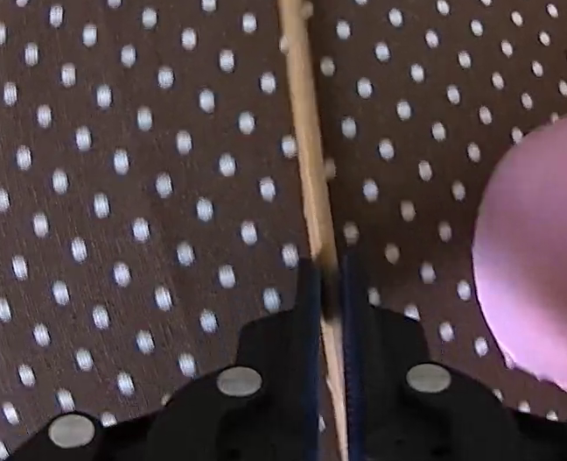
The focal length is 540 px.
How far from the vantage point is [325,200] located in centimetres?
13.1

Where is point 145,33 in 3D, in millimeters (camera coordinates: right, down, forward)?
(-36, -49, 128)

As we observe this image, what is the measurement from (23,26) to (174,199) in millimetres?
62

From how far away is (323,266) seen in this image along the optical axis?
13.1 cm

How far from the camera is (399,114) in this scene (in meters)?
0.140

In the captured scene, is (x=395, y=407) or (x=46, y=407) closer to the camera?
(x=395, y=407)

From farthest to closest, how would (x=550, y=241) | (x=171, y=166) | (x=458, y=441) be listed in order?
(x=171, y=166) > (x=550, y=241) > (x=458, y=441)

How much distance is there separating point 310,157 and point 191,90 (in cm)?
3.4

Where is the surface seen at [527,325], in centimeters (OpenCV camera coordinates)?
(5.9, 2.5, 12.2)

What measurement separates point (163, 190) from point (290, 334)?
0.052 m

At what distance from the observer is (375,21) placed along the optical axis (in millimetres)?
138

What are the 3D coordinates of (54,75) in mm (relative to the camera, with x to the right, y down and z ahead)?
(-59, -37, 124)

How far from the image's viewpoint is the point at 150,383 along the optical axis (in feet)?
0.414

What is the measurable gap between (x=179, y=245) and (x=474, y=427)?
0.082m

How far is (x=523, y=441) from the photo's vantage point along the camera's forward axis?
74mm

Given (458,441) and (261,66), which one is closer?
(458,441)

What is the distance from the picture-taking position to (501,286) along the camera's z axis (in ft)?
0.422

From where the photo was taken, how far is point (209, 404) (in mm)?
78

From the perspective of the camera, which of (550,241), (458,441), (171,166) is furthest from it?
(171,166)

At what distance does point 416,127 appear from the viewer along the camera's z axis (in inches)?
5.48

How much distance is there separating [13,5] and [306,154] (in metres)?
0.088

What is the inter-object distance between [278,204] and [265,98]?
1.06 inches

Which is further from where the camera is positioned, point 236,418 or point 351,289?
point 351,289
